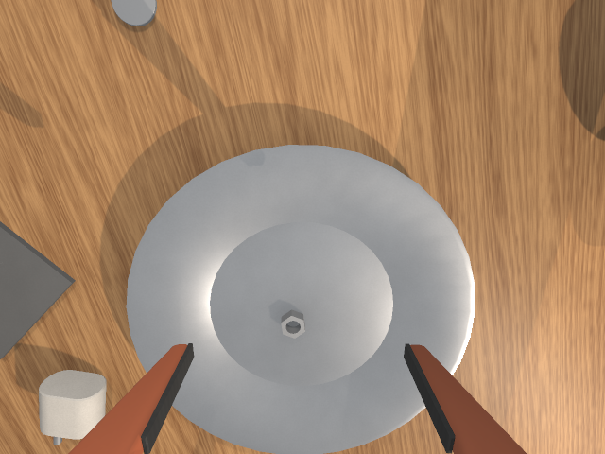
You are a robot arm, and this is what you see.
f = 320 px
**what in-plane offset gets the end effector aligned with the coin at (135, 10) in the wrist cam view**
Left 7.4 cm, up 12.6 cm.

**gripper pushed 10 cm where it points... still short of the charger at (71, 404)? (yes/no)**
No.

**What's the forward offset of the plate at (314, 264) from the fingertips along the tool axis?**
About 6.6 cm.

